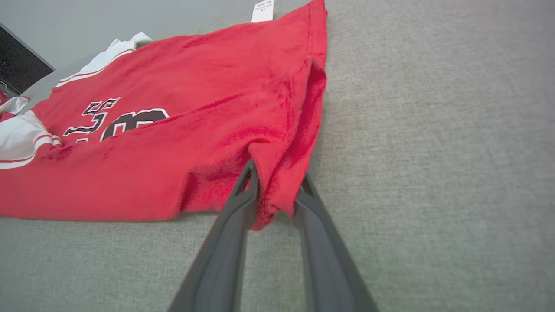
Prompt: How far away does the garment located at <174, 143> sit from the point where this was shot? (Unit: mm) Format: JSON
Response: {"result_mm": 161}

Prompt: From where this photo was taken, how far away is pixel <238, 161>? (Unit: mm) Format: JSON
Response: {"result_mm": 125}

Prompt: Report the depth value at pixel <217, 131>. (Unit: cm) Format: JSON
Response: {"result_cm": 14.6}

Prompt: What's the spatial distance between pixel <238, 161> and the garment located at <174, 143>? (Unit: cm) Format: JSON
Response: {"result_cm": 6.7}

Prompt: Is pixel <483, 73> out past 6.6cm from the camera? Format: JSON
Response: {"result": true}

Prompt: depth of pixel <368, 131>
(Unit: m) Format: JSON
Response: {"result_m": 0.132}

